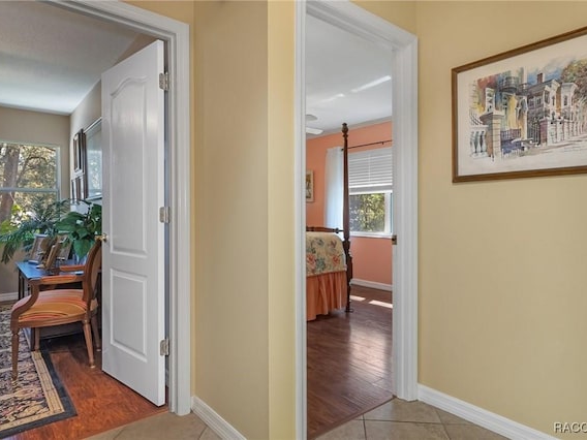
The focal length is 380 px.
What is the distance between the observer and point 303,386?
1687 millimetres

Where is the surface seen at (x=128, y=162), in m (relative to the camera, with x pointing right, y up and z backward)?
(-0.97, 0.34, -2.27)

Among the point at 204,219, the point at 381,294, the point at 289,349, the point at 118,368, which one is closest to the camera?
the point at 289,349

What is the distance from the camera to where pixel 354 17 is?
189 cm

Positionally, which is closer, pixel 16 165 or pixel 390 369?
pixel 390 369

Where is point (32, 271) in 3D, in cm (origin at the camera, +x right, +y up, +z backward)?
(-217, -42, -322)

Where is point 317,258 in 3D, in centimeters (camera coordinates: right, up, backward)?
(25, -39, -390)

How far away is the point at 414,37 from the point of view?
2155mm

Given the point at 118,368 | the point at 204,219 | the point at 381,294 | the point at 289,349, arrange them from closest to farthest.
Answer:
1. the point at 289,349
2. the point at 204,219
3. the point at 118,368
4. the point at 381,294

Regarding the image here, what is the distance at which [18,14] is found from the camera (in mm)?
2696

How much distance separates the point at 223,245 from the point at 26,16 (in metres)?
2.35

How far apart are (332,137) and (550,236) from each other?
15.8ft

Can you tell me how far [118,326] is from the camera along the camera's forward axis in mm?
2395

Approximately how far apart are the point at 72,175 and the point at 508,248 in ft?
17.2

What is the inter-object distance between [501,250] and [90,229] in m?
2.93

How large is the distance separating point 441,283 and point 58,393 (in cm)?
234

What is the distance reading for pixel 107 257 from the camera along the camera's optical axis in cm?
249

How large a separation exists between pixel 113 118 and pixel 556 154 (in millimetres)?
2426

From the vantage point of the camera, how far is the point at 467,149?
1.95m

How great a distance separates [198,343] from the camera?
206cm

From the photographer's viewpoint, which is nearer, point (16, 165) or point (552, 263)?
point (552, 263)

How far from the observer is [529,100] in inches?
68.1

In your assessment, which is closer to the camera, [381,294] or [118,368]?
[118,368]
